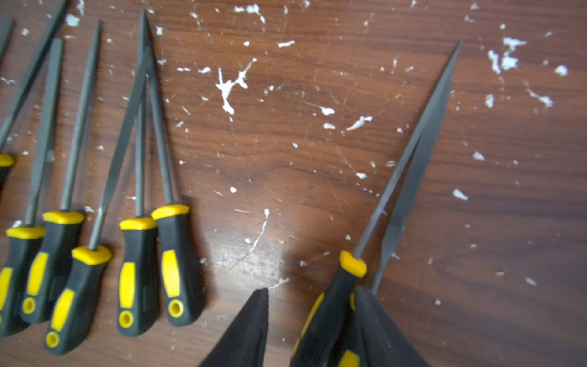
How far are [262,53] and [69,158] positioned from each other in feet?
0.483

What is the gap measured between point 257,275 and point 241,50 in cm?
12.6

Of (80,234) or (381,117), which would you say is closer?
(381,117)

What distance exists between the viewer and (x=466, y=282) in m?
0.106

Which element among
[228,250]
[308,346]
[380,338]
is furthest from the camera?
[228,250]

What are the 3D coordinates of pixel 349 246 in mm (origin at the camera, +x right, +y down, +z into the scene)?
(28, 32, 114)

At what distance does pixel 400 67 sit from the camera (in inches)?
4.44

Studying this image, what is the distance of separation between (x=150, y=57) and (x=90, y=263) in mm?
123

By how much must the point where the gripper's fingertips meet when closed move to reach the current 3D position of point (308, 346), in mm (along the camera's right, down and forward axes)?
(0, 24, 7)

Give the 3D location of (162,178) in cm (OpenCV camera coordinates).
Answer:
(-8.6, -0.3, 13.0)

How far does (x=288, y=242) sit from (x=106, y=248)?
120mm

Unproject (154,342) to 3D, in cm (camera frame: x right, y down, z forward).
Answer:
(-9.0, 9.2, 12.8)

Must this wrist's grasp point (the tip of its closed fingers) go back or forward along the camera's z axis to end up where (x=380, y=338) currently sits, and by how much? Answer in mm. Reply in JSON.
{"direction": "back", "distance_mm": 30}

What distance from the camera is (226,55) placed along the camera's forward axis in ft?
0.414

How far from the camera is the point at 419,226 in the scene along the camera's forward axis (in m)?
0.109

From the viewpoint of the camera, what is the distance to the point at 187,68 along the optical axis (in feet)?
0.425

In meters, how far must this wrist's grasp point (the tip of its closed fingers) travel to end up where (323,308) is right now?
0.015

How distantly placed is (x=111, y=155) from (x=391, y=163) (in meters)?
0.176

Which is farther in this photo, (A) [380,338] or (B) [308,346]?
(B) [308,346]

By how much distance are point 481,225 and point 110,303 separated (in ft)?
0.734

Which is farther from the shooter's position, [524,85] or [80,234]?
[80,234]

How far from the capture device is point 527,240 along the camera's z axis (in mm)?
102

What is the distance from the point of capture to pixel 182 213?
11.9cm

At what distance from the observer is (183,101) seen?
0.424 ft

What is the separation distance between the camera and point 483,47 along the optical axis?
0.107 meters

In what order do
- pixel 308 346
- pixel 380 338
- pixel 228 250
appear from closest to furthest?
1. pixel 380 338
2. pixel 308 346
3. pixel 228 250

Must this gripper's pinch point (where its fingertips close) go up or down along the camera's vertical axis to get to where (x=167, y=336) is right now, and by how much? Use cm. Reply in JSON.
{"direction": "down", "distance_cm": 3.7}
